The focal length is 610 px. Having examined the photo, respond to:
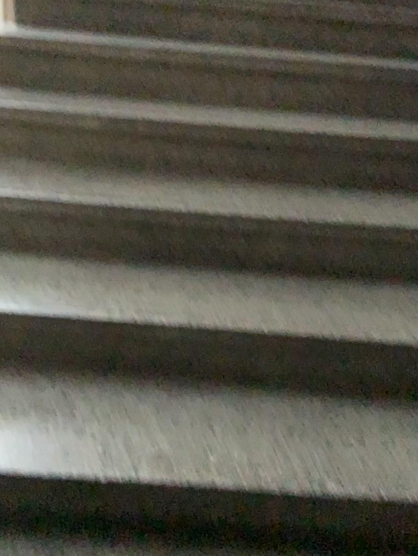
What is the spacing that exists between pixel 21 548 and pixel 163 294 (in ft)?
1.99

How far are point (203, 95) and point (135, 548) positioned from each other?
4.55ft

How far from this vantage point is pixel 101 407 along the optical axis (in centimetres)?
126

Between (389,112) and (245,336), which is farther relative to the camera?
(389,112)

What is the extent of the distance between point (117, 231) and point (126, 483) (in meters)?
0.69

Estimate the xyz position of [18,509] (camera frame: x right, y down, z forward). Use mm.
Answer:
(-367, 446, 1156)

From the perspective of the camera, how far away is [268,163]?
179 cm

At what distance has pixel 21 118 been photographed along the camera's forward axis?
1.75 metres

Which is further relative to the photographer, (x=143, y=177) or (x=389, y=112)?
(x=389, y=112)

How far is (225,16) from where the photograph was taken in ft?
7.27

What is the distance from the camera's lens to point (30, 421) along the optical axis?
119cm

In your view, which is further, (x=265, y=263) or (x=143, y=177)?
(x=143, y=177)

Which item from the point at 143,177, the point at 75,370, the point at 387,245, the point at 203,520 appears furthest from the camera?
the point at 143,177

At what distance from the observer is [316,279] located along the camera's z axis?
5.11 feet

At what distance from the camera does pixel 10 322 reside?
1.35 metres

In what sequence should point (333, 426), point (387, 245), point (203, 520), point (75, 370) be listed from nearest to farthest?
point (203, 520) → point (333, 426) → point (75, 370) → point (387, 245)

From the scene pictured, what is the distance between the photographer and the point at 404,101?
199 centimetres

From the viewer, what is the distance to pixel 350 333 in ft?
4.37

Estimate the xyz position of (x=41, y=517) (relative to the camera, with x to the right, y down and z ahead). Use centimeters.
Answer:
(-32, 46, 115)

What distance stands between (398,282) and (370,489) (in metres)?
0.63

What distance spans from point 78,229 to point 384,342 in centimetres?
82

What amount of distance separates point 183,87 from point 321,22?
0.62 meters

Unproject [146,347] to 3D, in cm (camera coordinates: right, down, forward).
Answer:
(-14, 16, 137)
